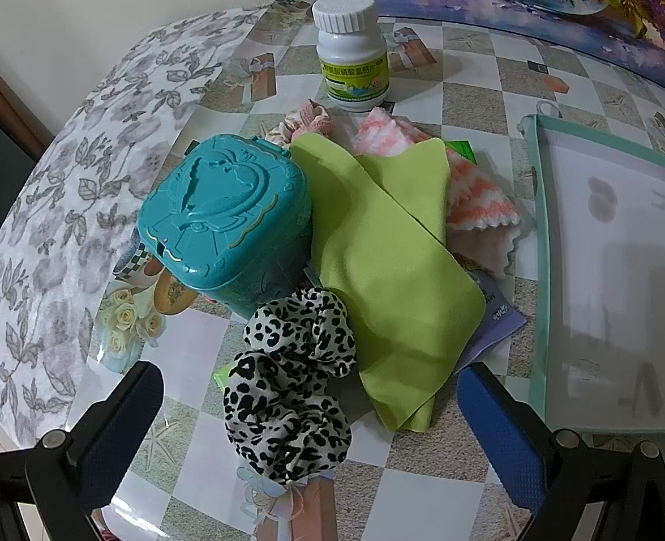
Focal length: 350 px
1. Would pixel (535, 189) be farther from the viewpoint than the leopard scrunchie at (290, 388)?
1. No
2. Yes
2.
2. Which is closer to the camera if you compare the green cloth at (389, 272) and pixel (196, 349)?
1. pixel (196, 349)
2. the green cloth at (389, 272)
2.
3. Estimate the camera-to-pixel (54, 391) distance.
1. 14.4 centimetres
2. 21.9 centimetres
2.
